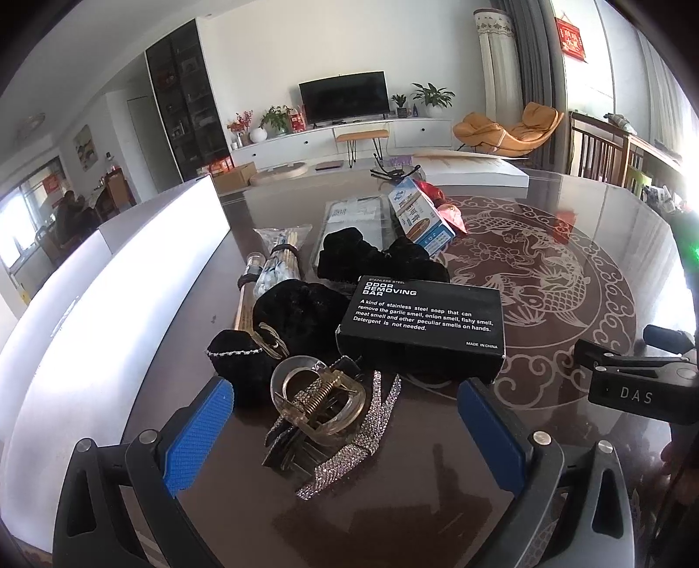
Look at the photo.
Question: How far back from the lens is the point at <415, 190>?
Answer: It's about 29.9 cm away.

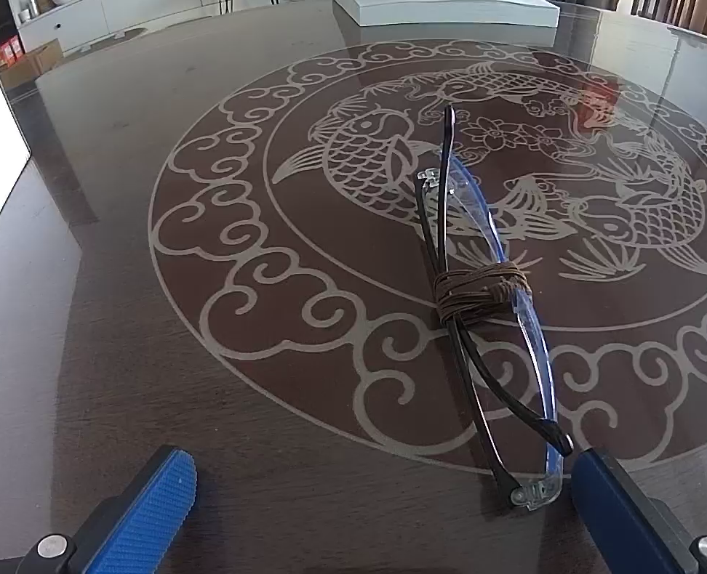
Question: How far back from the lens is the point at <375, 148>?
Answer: It's about 21.4 cm away.

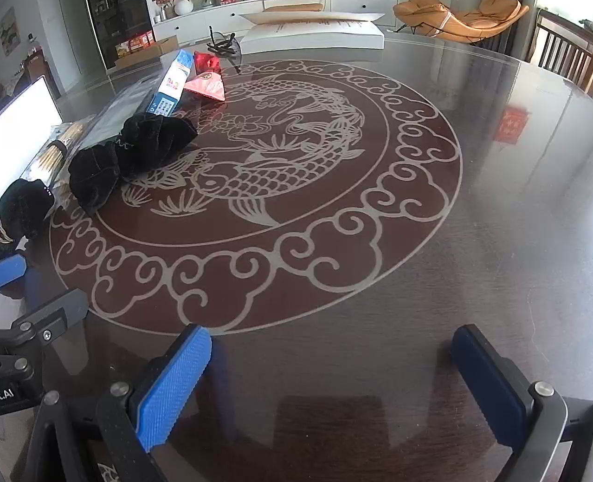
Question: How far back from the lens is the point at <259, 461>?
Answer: It's about 8.7 cm away.

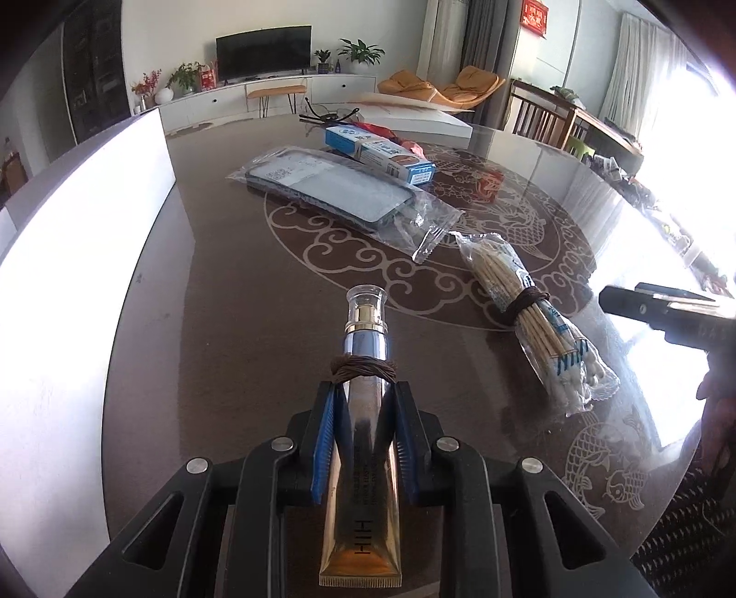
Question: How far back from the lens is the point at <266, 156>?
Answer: It's about 27.2 cm away.

